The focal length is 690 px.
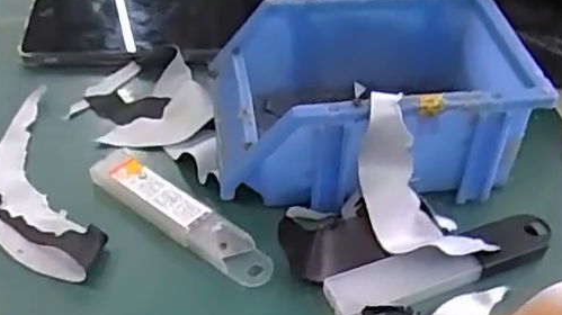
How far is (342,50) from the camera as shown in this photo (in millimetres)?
467

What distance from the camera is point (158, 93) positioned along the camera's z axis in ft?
1.594

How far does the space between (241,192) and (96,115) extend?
134 mm

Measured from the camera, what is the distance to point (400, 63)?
1.554 feet

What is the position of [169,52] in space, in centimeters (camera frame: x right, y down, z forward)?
(-8.0, -7.6, 49.9)

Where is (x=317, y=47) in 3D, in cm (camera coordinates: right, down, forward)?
(2.4, -7.4, 46.4)

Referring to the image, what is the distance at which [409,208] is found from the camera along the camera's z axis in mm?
387

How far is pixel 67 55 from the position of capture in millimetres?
502

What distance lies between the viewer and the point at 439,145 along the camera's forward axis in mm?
387

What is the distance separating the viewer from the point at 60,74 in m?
0.509

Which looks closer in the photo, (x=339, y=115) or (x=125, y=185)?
(x=339, y=115)

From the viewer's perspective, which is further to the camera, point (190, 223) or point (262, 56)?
point (262, 56)

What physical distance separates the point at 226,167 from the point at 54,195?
0.111 metres

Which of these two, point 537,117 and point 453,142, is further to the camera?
point 537,117

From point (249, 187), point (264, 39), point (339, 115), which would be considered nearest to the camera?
point (339, 115)

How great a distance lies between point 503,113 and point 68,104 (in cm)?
29.2

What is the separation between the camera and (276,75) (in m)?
0.471

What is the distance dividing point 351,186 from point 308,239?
0.042 metres

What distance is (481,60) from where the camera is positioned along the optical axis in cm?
46.5

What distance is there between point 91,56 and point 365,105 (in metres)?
0.243

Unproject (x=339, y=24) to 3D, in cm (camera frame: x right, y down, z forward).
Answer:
(3.9, -8.8, 45.6)

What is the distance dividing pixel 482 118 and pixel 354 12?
0.127 m

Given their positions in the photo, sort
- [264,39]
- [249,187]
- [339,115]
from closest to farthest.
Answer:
[339,115] → [249,187] → [264,39]
